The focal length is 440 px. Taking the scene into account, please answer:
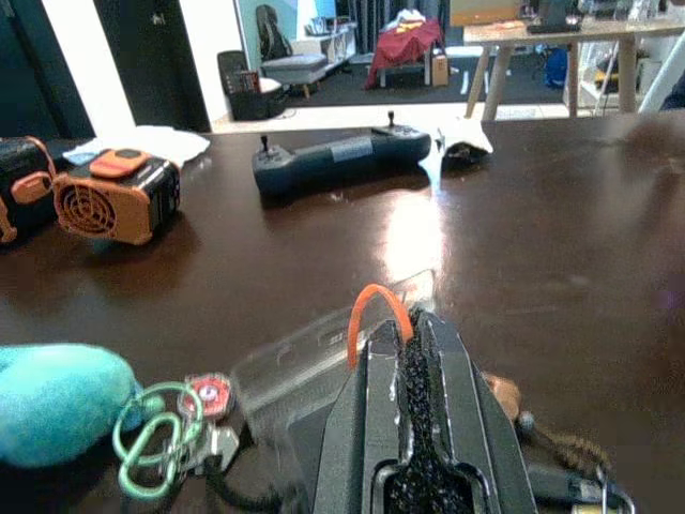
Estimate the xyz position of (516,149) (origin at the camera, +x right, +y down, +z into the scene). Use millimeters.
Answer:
(199, -126, 510)

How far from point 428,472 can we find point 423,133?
0.45 m

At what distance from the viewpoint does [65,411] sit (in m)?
0.18

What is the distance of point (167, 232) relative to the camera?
0.41 m

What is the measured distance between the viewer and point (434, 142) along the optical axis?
548 mm

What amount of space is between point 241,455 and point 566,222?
29.8 cm

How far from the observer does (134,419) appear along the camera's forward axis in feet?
0.67

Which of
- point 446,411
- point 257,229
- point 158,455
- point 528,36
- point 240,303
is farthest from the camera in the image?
point 528,36

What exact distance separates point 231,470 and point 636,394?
193 mm

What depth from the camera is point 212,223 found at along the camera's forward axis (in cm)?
41.6

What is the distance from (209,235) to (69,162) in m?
0.36

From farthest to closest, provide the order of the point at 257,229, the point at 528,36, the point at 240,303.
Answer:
the point at 528,36 → the point at 257,229 → the point at 240,303

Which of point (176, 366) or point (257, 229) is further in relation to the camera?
point (257, 229)

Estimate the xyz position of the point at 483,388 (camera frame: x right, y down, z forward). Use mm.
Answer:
(26, 25, 83)

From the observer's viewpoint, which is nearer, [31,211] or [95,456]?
[95,456]

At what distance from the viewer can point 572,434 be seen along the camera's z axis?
0.19 m

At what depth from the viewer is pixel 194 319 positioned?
0.29 metres

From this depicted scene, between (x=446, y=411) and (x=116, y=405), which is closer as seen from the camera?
(x=446, y=411)

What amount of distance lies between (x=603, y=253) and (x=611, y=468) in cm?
16.9

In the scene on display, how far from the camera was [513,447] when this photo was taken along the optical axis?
7.1 centimetres

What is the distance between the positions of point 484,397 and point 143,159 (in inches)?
16.07

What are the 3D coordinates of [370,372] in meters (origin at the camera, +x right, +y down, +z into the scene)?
(0.005, 0.022, 0.085)

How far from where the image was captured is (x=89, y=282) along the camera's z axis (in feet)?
1.12
